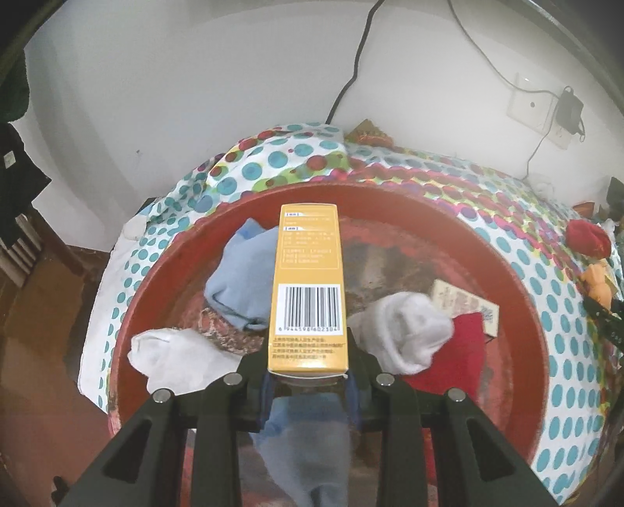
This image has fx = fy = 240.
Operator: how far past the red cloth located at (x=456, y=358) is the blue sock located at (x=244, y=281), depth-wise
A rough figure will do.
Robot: About 4 centimeters.
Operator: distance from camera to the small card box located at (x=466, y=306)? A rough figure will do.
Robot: About 15 centimeters.
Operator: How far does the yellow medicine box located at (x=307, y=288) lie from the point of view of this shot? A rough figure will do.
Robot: About 10 centimeters.
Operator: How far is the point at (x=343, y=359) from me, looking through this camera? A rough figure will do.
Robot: About 8 centimeters.
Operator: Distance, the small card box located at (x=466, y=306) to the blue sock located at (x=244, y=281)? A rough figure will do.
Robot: About 16 centimeters.
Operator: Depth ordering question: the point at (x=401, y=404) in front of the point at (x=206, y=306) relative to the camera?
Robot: Yes.
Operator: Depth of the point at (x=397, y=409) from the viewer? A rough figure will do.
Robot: About 6 centimeters.
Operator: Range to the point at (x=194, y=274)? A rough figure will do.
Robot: About 19 centimeters.
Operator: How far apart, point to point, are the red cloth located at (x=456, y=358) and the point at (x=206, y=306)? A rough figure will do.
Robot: About 18 centimeters.
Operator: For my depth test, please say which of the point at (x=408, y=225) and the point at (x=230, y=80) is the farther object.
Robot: The point at (x=230, y=80).
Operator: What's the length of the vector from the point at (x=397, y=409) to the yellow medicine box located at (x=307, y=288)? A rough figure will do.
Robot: About 6 centimeters.
